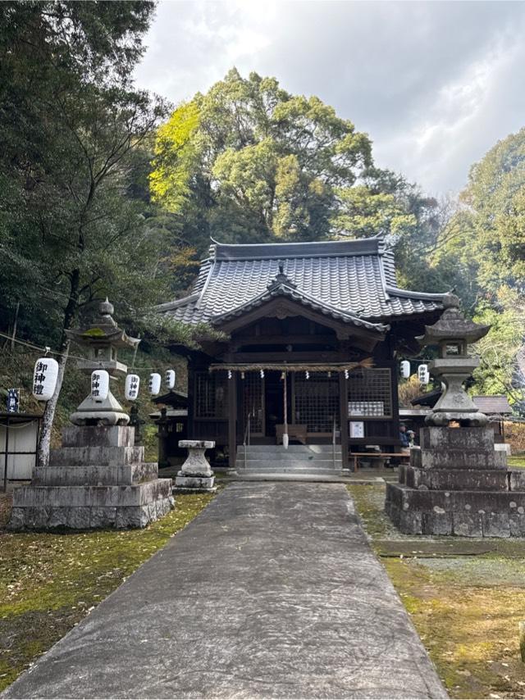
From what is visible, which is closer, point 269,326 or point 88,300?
point 88,300

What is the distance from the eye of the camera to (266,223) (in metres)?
33.7

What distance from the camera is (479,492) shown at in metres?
6.04

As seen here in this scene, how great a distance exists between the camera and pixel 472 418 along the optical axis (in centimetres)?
664

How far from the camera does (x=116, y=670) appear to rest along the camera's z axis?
7.95 feet

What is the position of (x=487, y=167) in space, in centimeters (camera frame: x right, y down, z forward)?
(2046, -1659, 4294)

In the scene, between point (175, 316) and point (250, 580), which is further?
point (175, 316)

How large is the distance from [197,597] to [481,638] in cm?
193

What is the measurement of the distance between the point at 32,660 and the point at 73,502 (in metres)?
4.07

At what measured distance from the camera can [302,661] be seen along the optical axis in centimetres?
246

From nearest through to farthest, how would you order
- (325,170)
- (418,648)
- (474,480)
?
1. (418,648)
2. (474,480)
3. (325,170)

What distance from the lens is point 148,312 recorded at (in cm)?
1191

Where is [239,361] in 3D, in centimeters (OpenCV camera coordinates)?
(-69, 34, 1451)

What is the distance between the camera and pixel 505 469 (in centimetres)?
625

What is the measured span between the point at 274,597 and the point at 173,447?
1334cm

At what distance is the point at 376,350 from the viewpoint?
14852mm

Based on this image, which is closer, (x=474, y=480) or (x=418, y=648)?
(x=418, y=648)

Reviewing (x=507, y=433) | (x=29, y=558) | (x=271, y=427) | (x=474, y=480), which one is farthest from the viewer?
(x=507, y=433)

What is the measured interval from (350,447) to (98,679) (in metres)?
12.6

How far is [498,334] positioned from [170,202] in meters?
21.0

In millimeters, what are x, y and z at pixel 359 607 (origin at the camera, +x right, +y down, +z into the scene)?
(676, 1795, 3287)

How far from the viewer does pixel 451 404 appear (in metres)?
6.77

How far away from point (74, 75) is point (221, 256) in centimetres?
1059
